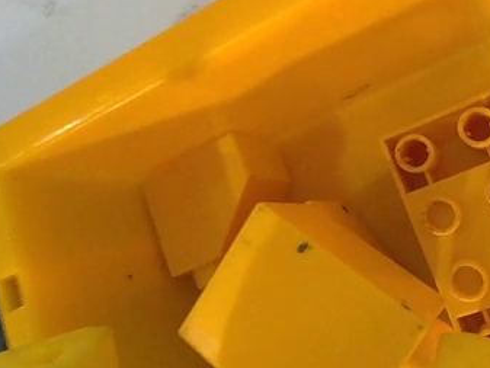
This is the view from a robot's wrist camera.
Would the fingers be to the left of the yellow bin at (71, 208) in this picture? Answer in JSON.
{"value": false}
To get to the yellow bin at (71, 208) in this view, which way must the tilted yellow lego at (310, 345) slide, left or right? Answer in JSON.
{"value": "left"}
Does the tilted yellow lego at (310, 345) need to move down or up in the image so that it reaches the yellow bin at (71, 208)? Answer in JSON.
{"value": "up"}
